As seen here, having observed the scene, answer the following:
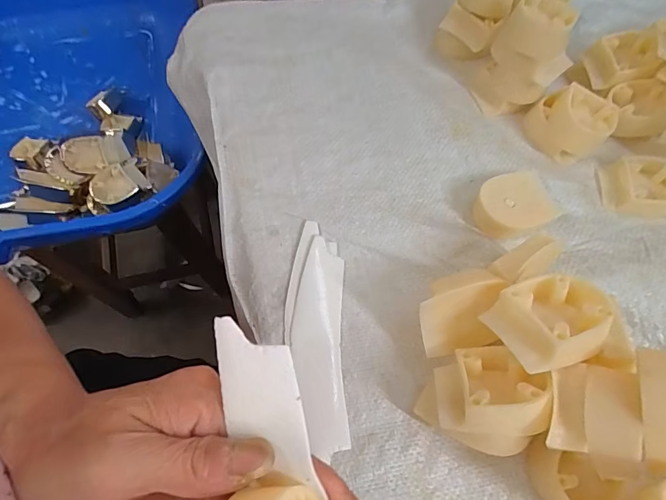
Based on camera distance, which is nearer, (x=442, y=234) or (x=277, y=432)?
(x=277, y=432)

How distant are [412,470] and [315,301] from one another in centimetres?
12.4

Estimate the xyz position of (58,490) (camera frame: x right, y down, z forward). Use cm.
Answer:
(-9.2, 8.0, 13.5)

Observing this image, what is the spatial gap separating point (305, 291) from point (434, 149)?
6.78 inches

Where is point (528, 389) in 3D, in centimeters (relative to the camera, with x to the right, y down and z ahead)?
(10.4, 7.4, 22.1)

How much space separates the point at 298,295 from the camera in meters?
0.30

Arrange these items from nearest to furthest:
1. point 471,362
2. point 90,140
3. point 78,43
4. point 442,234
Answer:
point 471,362
point 442,234
point 90,140
point 78,43

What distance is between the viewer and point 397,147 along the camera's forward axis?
14.23 inches

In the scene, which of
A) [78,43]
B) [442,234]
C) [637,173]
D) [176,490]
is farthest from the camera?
[78,43]

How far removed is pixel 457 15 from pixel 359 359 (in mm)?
332

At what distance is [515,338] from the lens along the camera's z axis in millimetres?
226

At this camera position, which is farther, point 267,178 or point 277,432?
point 267,178

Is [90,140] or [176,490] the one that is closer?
[176,490]

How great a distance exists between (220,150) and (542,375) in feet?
0.94

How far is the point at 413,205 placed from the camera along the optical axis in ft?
1.11

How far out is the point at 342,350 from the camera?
285 mm

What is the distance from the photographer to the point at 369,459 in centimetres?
25.7

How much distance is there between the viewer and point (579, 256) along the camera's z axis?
1.052ft

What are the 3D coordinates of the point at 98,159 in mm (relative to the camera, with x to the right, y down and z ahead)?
(-287, -111, 504)

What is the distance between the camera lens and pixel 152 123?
66.5cm

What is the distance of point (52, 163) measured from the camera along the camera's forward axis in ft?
1.65

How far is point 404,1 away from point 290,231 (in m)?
0.30

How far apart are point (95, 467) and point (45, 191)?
1.597 ft
